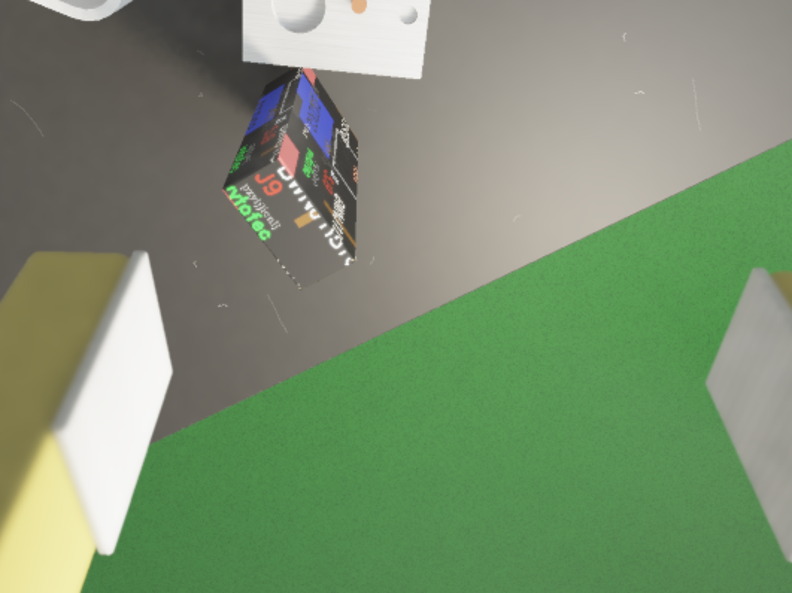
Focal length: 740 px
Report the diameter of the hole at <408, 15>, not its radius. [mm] 9 mm
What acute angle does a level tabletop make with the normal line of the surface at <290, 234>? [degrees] 90°
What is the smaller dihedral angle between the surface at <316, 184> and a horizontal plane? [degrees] 90°
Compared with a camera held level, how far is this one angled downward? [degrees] 58°
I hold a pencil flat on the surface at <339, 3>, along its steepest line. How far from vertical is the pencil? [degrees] 90°
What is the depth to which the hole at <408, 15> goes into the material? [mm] 4 mm
